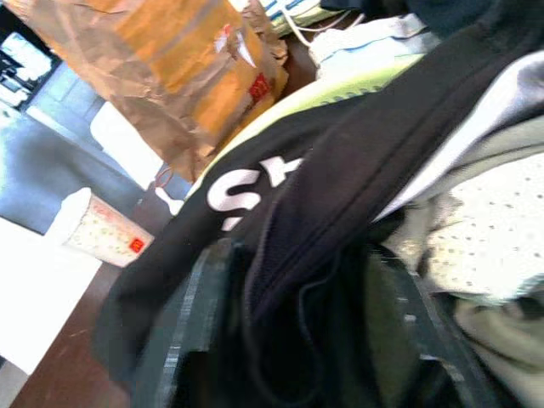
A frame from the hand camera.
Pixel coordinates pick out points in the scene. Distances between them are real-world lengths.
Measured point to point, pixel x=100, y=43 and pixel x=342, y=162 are 31.3 centimetres apart.
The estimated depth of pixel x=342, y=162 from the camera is 8.8 centimetres.
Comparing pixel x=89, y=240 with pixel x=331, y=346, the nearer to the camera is pixel x=331, y=346.
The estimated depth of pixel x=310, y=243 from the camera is 8.3 centimetres.
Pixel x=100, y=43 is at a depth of 31.1 centimetres.
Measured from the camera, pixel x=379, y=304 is 8.2 centimetres away.
